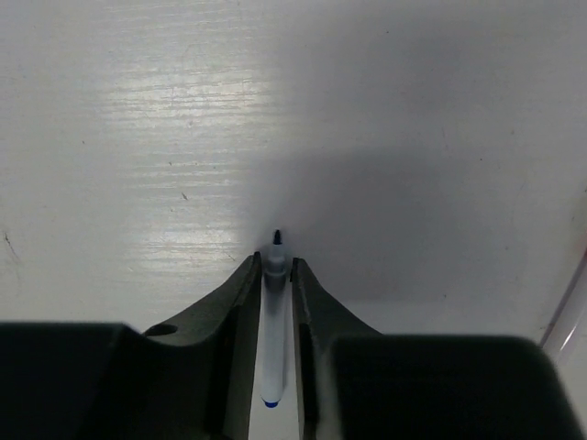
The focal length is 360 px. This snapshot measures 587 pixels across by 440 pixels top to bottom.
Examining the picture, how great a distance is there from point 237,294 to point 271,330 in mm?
70

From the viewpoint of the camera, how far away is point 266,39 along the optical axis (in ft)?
0.409

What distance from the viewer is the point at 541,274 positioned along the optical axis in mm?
152

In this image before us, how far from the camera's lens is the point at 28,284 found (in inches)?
6.30

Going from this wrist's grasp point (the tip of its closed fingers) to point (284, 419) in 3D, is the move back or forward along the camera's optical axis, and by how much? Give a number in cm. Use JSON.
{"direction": "forward", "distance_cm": 3.3}

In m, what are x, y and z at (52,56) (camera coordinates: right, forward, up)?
(-0.086, 0.128, 0.060)

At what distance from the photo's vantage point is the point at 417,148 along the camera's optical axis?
0.136 meters

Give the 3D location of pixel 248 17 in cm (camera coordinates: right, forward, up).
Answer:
(-1.5, 12.3, 7.0)

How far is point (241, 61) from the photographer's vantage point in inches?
5.01

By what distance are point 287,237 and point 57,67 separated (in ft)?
0.350

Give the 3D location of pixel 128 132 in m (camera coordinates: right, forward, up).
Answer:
(-0.062, 0.136, 0.034)

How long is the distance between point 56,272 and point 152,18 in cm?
11.4

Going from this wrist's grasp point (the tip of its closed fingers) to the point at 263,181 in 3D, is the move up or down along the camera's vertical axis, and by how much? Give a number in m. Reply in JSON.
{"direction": "up", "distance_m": 0.034}

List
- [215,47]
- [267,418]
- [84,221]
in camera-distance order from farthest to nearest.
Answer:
[267,418], [84,221], [215,47]

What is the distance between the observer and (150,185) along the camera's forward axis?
0.470ft

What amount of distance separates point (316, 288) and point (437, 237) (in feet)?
0.218

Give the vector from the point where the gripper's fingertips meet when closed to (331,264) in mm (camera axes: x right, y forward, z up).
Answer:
(23, 3, 0)

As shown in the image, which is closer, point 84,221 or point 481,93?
point 481,93

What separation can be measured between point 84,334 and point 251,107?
0.112 meters

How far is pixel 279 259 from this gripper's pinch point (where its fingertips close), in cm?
0.2

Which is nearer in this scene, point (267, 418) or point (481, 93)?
point (481, 93)

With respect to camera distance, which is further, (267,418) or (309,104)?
(267,418)

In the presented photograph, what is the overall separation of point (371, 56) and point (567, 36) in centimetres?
6.7

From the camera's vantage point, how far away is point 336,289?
15.6cm

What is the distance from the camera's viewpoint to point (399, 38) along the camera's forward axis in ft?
0.405

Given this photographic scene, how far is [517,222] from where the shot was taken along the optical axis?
14.4 centimetres

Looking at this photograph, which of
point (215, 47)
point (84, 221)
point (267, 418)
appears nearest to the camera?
point (215, 47)
